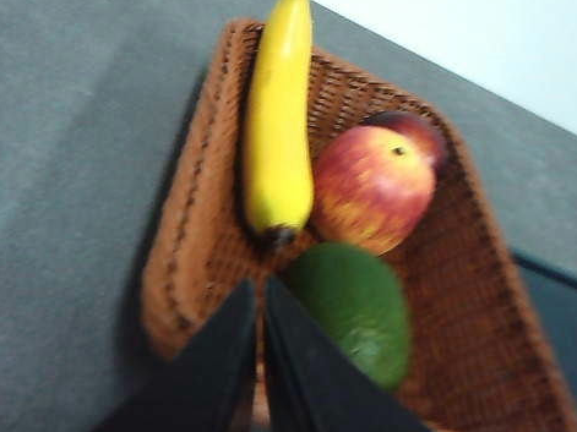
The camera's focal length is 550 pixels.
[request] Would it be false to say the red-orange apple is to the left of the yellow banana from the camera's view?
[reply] yes
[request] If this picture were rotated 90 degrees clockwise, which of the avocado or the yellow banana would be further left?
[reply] the avocado
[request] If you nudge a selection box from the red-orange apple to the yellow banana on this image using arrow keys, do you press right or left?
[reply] left
